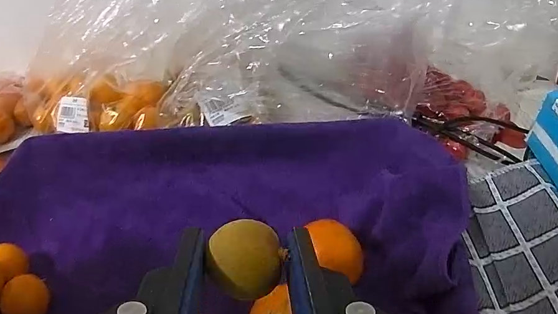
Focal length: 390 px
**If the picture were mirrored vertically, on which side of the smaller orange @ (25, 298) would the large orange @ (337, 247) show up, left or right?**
right

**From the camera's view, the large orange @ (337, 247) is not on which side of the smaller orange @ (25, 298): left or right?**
left

